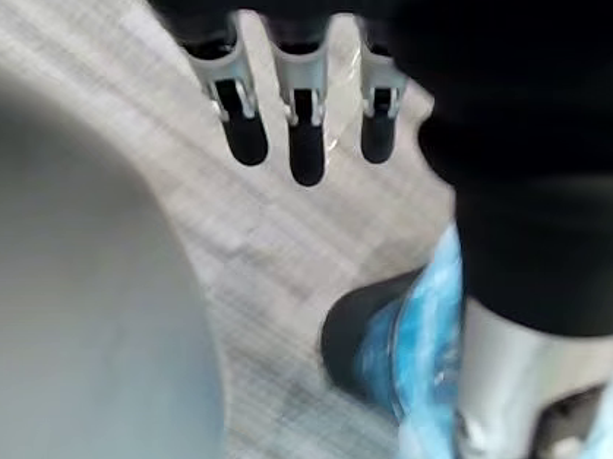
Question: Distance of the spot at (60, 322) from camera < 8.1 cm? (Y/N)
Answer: N

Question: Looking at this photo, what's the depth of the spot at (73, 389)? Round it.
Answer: 17 cm

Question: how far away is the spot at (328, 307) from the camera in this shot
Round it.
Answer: 66 cm

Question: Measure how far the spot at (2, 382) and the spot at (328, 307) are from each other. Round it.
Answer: 54 cm

